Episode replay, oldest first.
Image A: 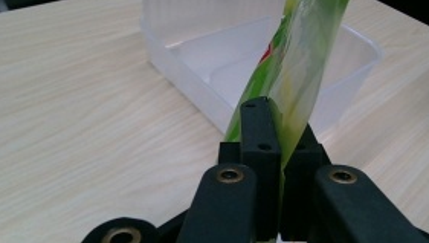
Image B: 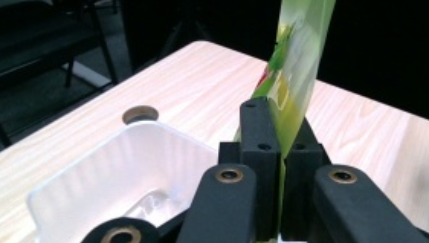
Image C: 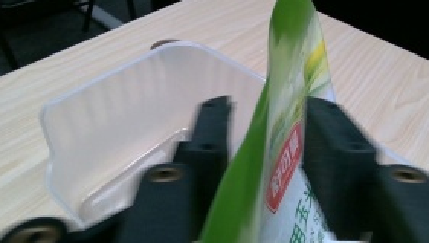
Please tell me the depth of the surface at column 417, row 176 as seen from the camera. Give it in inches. 2.7 inches
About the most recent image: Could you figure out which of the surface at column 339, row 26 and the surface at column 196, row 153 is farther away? the surface at column 339, row 26
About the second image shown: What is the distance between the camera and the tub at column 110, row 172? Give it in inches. 12.6 inches
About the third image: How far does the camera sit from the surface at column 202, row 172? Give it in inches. 3.2 inches
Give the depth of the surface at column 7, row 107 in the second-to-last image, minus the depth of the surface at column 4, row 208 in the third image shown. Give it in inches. 50.3 inches
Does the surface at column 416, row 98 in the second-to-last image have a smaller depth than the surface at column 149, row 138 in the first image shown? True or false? false
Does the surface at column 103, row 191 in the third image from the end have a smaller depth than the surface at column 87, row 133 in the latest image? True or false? false
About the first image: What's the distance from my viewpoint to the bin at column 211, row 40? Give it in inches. 14.0 inches
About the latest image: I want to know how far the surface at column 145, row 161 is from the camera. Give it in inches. 11.4 inches
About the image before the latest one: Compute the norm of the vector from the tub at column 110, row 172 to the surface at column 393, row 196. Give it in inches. 12.4 inches
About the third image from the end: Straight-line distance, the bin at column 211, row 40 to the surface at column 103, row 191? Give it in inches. 7.3 inches
